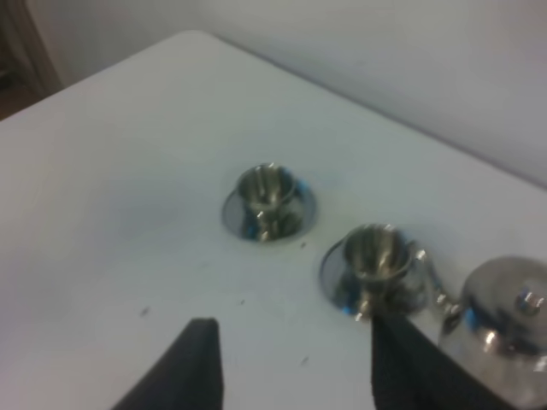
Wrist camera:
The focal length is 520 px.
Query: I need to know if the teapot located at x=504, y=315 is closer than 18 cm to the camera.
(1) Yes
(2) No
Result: (2) No
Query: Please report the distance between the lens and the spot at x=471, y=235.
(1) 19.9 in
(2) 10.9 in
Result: (1) 19.9 in
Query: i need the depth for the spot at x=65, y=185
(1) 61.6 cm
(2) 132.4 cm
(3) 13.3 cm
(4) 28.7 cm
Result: (1) 61.6 cm
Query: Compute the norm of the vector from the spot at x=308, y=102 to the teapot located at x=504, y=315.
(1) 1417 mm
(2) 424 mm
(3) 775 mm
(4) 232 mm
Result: (2) 424 mm
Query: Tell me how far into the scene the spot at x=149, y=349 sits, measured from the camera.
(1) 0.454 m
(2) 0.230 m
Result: (1) 0.454 m
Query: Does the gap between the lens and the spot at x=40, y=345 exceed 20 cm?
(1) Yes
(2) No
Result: (1) Yes
